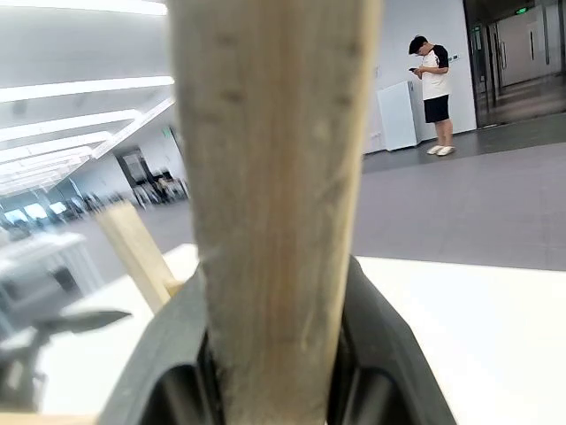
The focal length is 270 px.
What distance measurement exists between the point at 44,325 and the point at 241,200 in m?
0.262

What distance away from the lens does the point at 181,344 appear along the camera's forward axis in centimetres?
5.7

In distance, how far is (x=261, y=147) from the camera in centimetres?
4.6

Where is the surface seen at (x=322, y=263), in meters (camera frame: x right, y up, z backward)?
(0.008, -0.007, -0.053)

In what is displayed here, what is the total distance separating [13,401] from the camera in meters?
0.170

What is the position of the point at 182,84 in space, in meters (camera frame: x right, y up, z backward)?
(-0.016, 0.023, -0.043)

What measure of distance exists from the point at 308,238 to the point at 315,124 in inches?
0.81

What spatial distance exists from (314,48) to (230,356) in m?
0.059

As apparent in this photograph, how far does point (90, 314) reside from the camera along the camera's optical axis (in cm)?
22.3

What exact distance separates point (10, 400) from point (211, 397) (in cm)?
21.0

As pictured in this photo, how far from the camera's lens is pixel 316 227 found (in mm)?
51

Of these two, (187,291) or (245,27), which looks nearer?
(245,27)

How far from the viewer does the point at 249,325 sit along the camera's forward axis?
0.180 ft

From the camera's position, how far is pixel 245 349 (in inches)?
2.22

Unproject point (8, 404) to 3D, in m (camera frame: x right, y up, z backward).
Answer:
(-0.178, -0.114, -0.167)

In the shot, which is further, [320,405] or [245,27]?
[320,405]

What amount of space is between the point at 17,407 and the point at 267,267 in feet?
0.771

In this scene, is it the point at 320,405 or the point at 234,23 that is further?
the point at 320,405

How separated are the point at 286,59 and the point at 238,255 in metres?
0.034

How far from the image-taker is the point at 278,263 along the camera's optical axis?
5.2 centimetres

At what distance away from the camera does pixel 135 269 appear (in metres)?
0.341
